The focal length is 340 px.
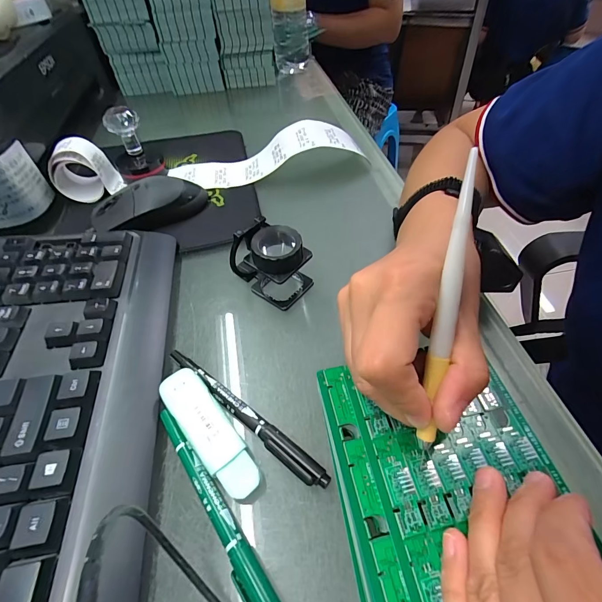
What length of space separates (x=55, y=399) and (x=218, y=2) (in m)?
0.60

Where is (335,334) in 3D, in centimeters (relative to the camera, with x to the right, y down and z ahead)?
(2.8, 2.6, 25.9)

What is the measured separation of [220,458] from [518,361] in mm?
213

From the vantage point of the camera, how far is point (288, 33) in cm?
59.4

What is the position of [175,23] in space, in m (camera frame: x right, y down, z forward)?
(-0.192, -0.430, 0.530)

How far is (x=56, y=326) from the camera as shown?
0.24m

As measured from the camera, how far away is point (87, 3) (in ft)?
1.74

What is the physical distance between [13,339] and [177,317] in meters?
0.10

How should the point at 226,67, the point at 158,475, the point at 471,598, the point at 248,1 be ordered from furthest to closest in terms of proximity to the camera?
the point at 226,67 → the point at 248,1 → the point at 158,475 → the point at 471,598

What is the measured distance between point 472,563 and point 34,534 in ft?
0.64

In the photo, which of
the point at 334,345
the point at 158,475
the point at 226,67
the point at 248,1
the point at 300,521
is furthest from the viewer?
the point at 226,67

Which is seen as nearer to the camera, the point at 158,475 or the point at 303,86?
the point at 158,475

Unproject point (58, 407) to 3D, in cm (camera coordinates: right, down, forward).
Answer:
(-14.1, 6.2, 20.8)

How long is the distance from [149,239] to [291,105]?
43.0 centimetres

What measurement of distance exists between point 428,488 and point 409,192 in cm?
26.6

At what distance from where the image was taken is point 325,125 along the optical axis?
0.40m

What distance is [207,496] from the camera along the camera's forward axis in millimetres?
189

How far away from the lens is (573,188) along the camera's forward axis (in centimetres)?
25.1

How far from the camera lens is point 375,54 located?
935 mm

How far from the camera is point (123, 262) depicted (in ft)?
0.97

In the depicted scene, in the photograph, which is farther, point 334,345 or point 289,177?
point 289,177

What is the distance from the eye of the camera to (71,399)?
21.0 cm

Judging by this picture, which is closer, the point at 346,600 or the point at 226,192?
the point at 346,600
